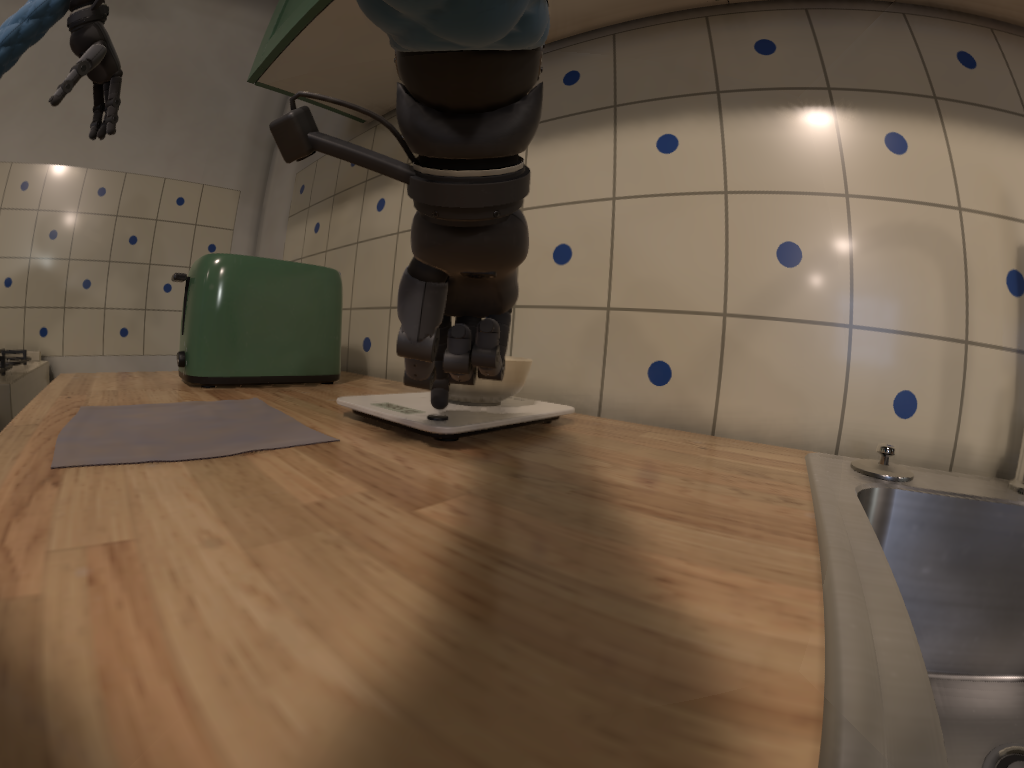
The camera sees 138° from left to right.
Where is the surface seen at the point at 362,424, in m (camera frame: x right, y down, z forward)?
(-0.140, 0.038, 0.379)

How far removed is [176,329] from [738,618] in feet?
5.187

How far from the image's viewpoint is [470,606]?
0.122m

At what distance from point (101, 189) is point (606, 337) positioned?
1.546m

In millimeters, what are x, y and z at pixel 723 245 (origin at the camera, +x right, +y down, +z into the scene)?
(246, -161, 435)

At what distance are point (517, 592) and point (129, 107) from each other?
173.0 centimetres

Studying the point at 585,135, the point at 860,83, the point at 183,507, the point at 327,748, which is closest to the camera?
the point at 327,748

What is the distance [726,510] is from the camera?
0.217 m

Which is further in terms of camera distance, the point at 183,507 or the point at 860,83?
the point at 860,83

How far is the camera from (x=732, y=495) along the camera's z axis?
0.243 m

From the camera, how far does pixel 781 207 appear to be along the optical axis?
0.388 m

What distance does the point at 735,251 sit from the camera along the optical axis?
1.401 feet

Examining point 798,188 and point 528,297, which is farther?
point 528,297

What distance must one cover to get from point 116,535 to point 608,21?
31.03 inches

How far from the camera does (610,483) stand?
0.865 feet

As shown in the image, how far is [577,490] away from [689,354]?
295 mm

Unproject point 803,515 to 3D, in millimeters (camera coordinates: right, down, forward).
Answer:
(173, 78, 203)

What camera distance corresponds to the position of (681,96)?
0.443 m

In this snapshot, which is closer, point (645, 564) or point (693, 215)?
point (645, 564)

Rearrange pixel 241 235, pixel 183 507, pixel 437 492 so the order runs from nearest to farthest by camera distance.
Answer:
pixel 183 507 → pixel 437 492 → pixel 241 235

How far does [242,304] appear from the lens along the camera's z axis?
505 millimetres

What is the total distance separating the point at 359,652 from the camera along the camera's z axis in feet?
0.304

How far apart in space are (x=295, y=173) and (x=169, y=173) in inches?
19.08
